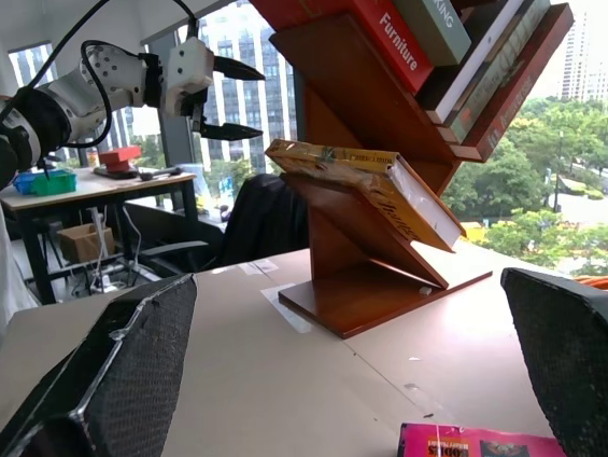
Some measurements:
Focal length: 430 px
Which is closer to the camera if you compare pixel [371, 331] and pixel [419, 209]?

pixel [419, 209]

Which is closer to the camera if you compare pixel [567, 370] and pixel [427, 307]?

pixel [567, 370]

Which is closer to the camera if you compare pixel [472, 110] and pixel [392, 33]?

pixel [392, 33]

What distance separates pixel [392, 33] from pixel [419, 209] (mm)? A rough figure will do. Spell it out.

one hundred seventy-three millimetres

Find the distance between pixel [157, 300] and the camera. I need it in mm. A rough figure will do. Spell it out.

seventy-nine millimetres

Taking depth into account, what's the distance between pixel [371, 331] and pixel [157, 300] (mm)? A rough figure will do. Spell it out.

four hundred forty-one millimetres

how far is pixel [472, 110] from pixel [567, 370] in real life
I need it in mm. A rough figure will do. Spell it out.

four hundred sixty-six millimetres

